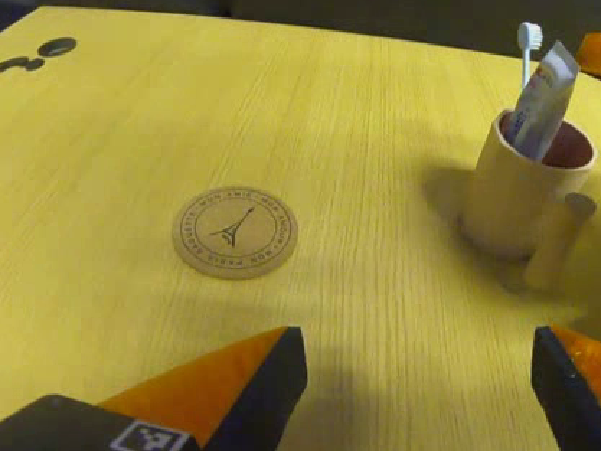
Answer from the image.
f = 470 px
A straight line from the toothpaste @ (545, 100) to the round coaster @ (235, 232) would be 235 mm long.
The depth offset of the tan cup @ (513, 188) relative to the toothpaste @ (545, 100) is 39 mm.
How much farther the round coaster @ (235, 232) is than the surface at (479, 311) from the camera: 45 mm.
The distance from the camera to the surface at (577, 304) is 290 mm.
The surface at (486, 336) has a depth from the camera of 278 mm.
In this image, the depth of the surface at (140, 343) is roughly 270 mm.
The surface at (218, 231) lies at roughly 337 mm from the camera.
